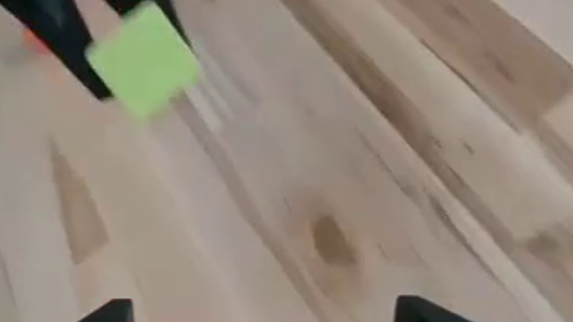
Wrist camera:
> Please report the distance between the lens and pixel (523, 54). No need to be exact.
34 cm.
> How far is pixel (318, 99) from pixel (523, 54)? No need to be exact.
11 cm.
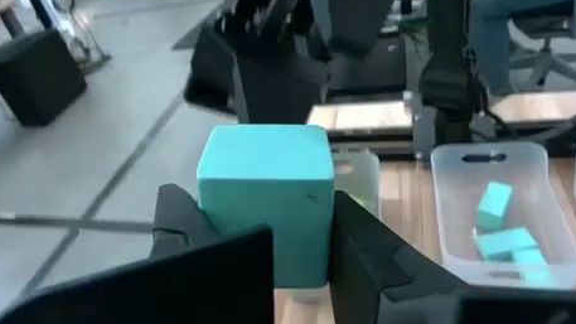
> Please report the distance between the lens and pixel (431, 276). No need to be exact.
7 cm.
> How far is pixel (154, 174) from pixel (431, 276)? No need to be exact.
240 cm.
